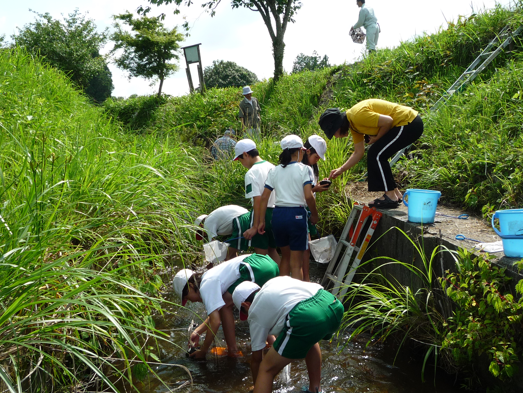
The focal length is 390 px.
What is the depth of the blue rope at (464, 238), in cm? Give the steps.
Edges: (455, 237), (483, 241)
Real size ≈ 21.5 cm
Apparent size = √((483 - 455)² + (241 - 237)²) = 28 px
Distance = focal length · real size / apparent size = 390 · 21.5 / 28 = 299.5 cm
